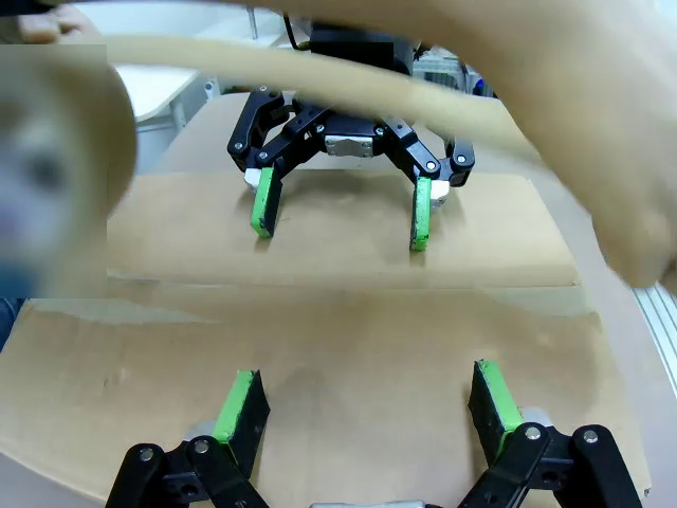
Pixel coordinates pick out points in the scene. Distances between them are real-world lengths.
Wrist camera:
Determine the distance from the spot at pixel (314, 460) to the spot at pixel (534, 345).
11.6 cm
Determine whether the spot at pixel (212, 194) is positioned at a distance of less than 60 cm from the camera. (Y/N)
Y
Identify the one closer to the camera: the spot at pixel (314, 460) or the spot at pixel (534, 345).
the spot at pixel (314, 460)
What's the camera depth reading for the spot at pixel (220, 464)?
8.5 cm
